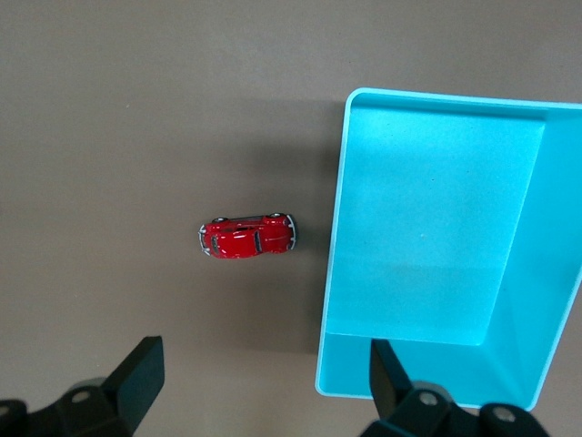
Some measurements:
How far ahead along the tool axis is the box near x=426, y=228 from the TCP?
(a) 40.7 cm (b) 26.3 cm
b
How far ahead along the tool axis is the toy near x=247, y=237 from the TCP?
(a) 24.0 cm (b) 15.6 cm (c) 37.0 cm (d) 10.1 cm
a
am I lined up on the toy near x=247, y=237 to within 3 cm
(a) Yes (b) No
b
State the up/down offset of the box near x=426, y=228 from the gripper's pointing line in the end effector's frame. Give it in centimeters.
Up: 1.8 cm
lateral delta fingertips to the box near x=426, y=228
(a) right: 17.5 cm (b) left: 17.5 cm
a
